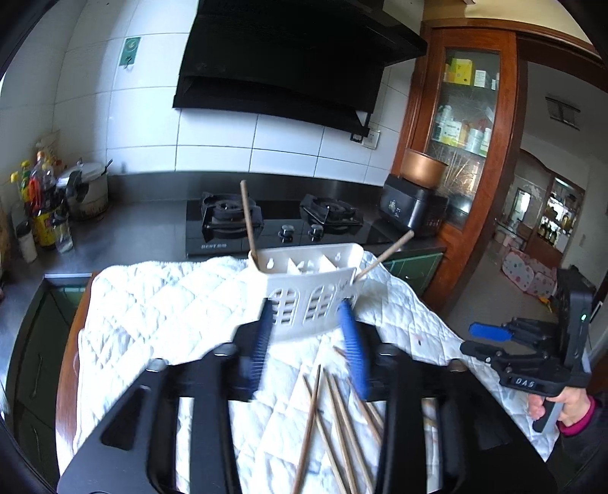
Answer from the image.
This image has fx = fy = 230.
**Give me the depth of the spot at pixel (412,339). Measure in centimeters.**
41.0 cm

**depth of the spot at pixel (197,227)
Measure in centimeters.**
68.1 cm

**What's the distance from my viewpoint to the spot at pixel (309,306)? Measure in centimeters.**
34.0 cm

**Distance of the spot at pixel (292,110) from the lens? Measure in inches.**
33.9 in

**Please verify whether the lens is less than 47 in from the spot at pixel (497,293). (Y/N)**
N

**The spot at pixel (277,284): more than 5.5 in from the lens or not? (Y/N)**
Y

